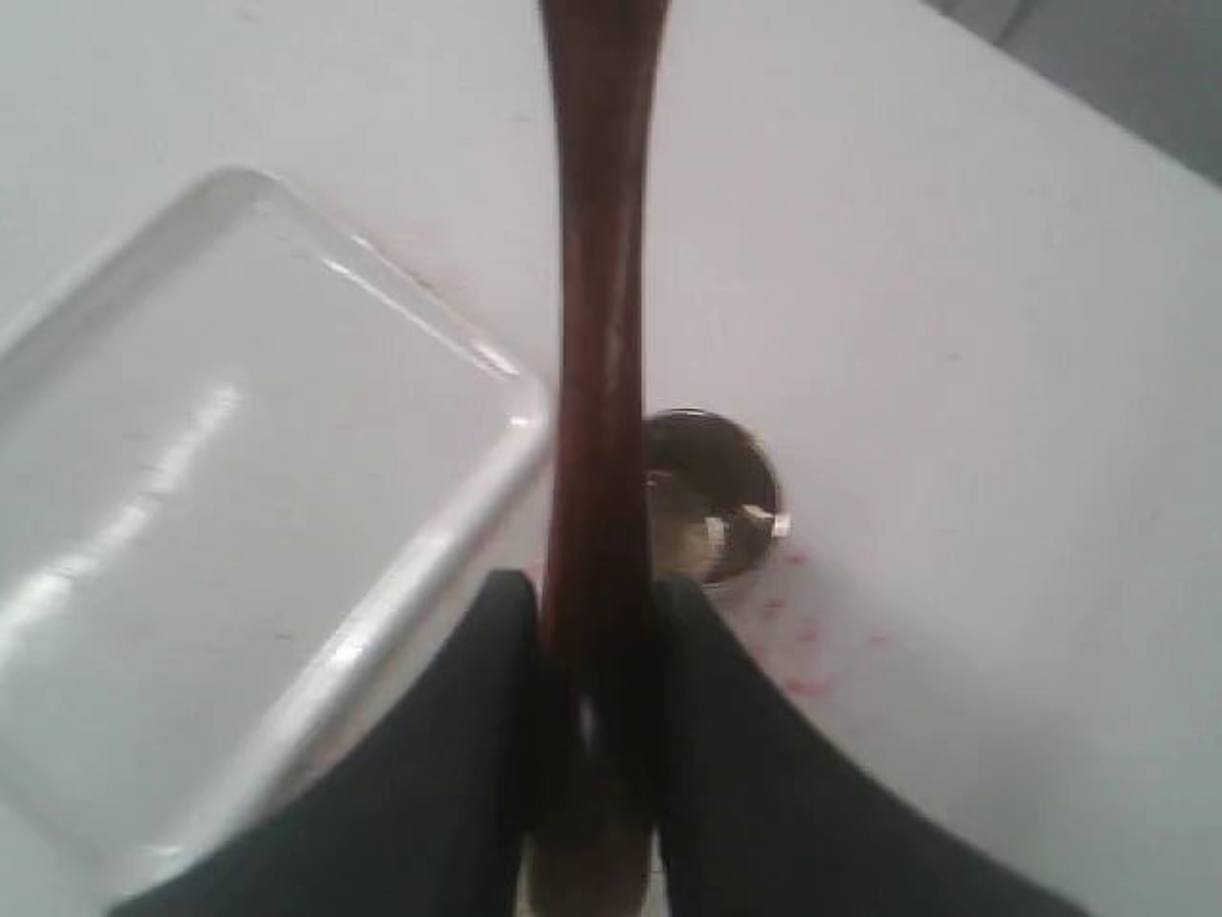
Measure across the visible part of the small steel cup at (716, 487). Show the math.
True size ≈ 6.4 cm
Endpoints: (710, 413), (724, 584)
Size in pixels = sqrt((724 - 710)^2 + (584 - 413)^2) = 172 px
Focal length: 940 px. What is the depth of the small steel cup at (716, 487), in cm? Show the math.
Depth = focal length * true size / size in pixels = 940 * 6.4 / 172 = 35.0 cm
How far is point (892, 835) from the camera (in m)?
0.066
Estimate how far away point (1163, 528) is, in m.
0.449
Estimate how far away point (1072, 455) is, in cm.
45.7
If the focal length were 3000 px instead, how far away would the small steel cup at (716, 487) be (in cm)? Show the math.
Depth = focal length * true size / size in pixels = 3000 * 6.4 / 172 = 111.6 cm
